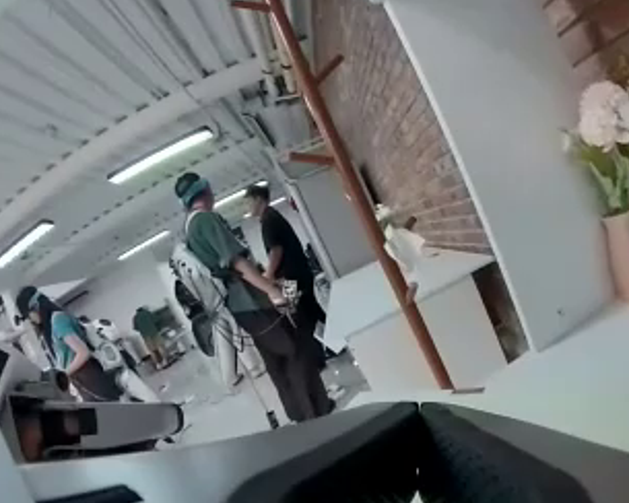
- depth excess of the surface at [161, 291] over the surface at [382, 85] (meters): 3.48
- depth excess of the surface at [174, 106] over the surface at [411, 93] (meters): 1.94
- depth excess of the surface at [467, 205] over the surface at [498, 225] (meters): 0.68
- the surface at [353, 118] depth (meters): 2.09
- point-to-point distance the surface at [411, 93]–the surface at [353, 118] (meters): 1.10
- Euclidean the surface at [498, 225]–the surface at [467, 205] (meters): 0.76
